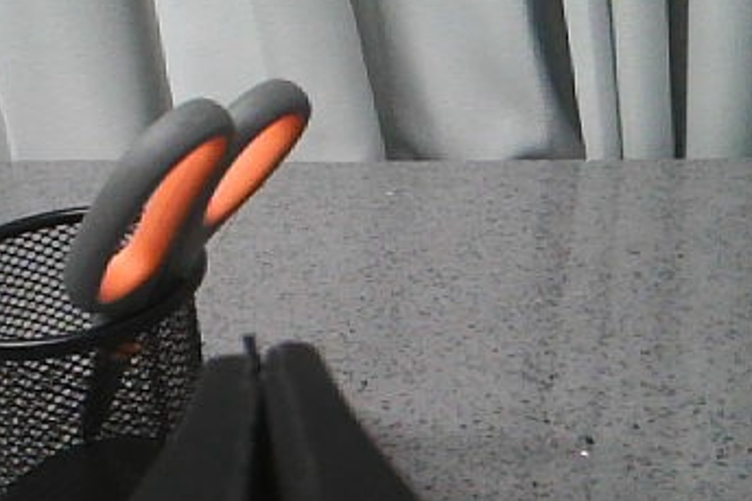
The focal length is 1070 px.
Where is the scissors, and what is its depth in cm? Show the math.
Location: (195, 167)
Endpoints: (83, 307), (264, 82)
Size in pixels = √((264 − 83)² + (307 − 82)²) = 289 px
Real size ≈ 7.5 cm
Depth = focal length × real size / size in pixels = 1070 × 7.5 / 289 = 27.8 cm
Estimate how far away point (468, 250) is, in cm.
51.9
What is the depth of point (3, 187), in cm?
65.8
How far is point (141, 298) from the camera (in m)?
0.297
